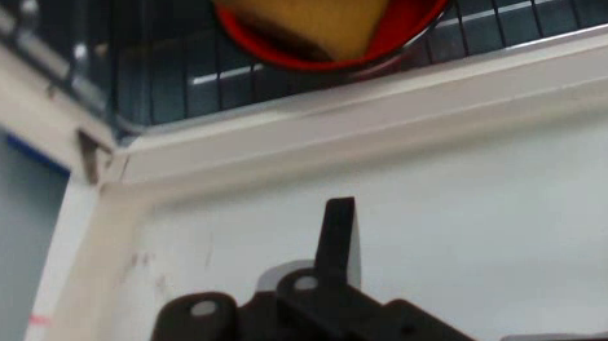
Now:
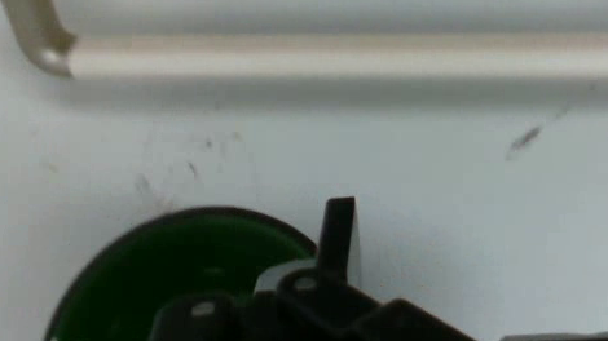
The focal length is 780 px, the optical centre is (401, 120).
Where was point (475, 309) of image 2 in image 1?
out of view
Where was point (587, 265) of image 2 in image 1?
out of view
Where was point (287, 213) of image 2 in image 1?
out of view
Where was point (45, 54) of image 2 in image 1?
out of view
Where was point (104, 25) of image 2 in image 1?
out of view
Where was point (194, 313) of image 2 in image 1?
on the gripper
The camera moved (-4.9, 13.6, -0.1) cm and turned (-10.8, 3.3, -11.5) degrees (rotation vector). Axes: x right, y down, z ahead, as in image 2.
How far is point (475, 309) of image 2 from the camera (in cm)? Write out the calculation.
Match in image 1: out of view, so can't triangulate
Depth by eye ≈ 39.8 cm
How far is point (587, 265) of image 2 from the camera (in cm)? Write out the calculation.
Match in image 1: out of view, so can't triangulate
Depth by eye ≈ 40.0 cm
